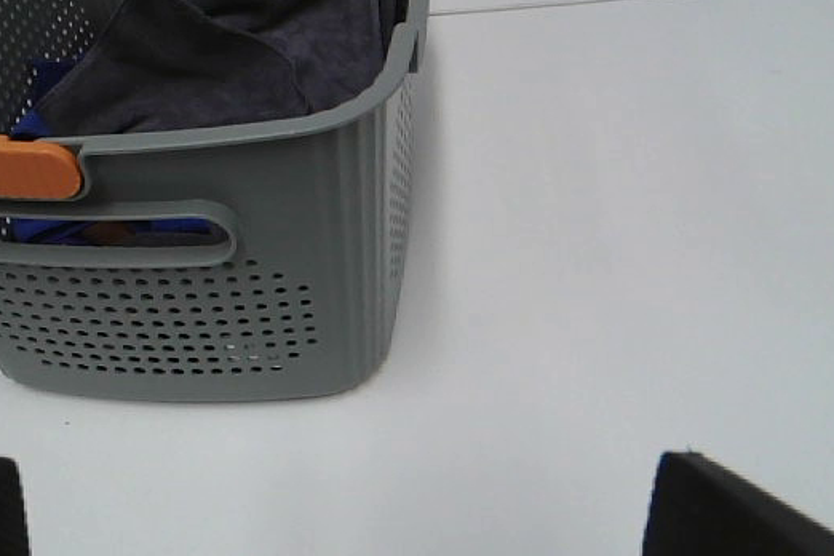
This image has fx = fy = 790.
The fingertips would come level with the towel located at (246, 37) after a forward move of 390 millimeters.
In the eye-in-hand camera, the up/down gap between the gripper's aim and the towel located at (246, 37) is 54 millimeters up.
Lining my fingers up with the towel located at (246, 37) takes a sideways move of 48 millimeters left.
